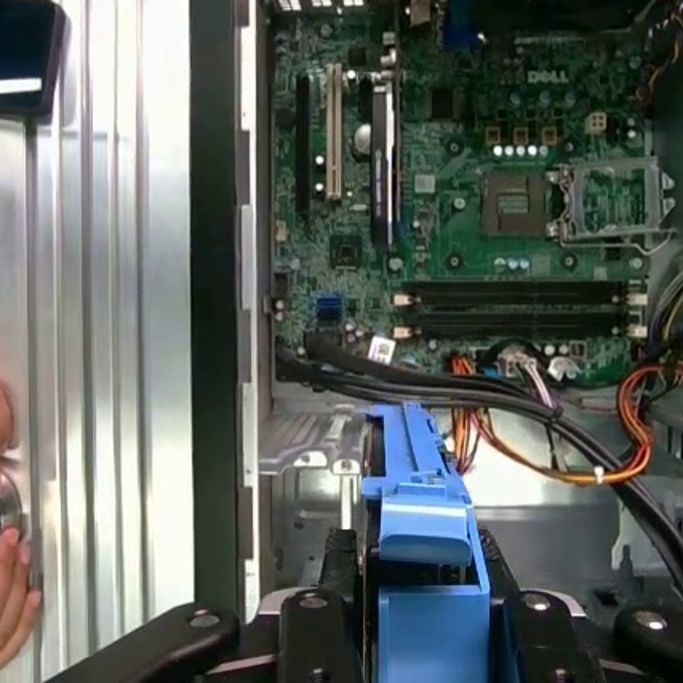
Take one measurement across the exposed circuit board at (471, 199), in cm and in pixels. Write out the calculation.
Physical span ≈ 24.7 cm
Edges: (275, 183), (664, 215)
Span in pixels = sqrt((664 - 275)^2 + (215 - 183)^2) = 390 px
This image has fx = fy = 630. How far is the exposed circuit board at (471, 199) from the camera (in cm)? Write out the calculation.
Distance from the camera = focal length * physical span / span in pixels = 630 * 24.7 / 390 = 39.9 cm
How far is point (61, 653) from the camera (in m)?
0.448
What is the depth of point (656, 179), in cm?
38.8
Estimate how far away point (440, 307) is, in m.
0.415
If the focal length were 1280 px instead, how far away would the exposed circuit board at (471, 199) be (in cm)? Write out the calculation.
Distance from the camera = focal length * physical span / span in pixels = 1280 * 24.7 / 390 = 81.1 cm
